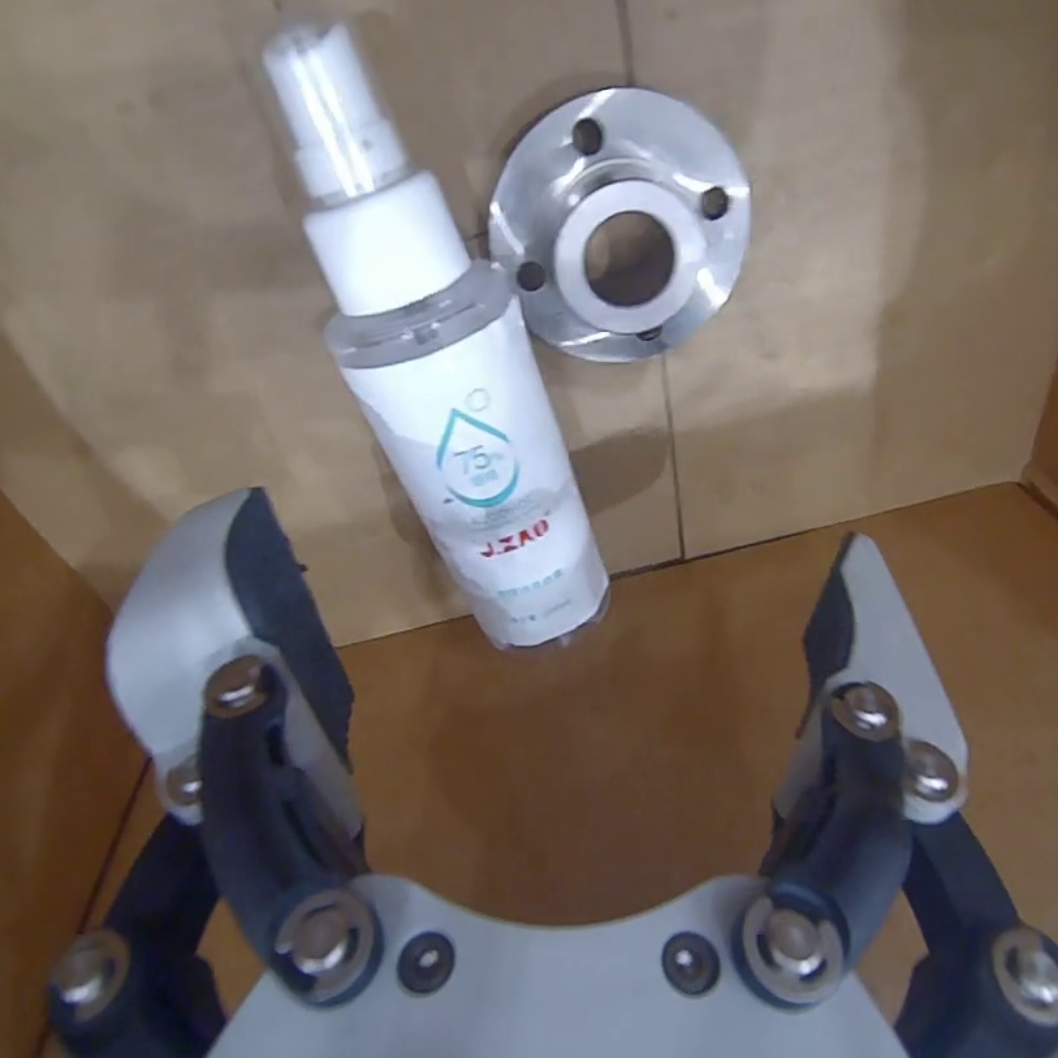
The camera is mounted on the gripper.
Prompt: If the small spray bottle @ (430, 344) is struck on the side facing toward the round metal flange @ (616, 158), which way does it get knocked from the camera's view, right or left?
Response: left

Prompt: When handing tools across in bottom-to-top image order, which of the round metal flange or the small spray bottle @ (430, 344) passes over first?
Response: the small spray bottle

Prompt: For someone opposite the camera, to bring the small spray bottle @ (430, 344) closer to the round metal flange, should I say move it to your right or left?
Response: left

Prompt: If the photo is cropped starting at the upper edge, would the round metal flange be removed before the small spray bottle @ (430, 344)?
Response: yes

